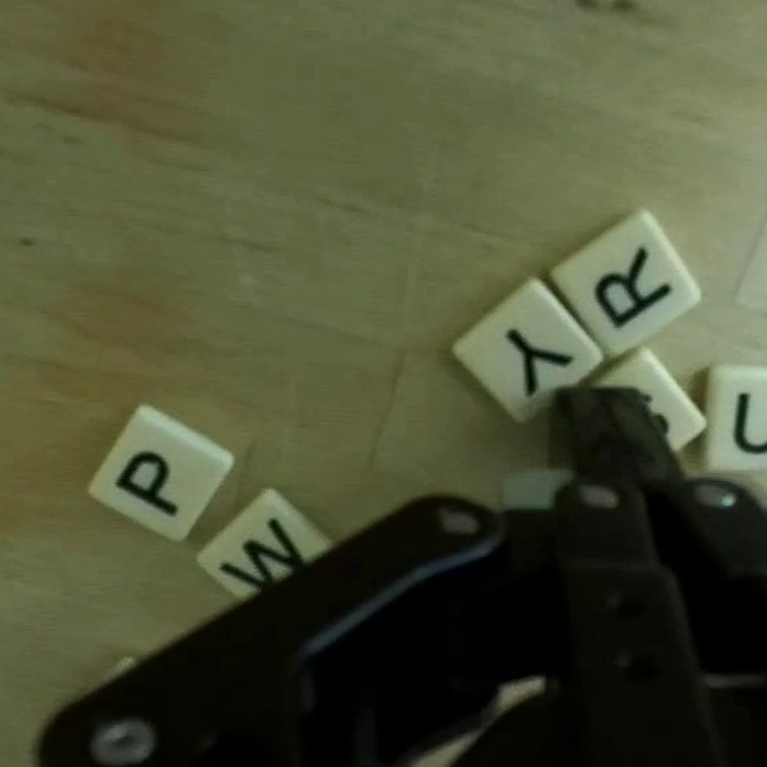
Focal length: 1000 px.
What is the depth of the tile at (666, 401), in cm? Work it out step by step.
True span ≈ 2.0 cm
Endpoints: (616, 362), (703, 430)
Span in the image = √((703 − 616)² + (430 − 362)²) = 110 px
Distance = focal length × true span ÷ span in the image = 1000 × 2.0 ÷ 110 = 18.2 cm
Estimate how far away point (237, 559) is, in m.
0.18
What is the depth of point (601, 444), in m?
0.14
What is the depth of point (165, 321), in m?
0.17
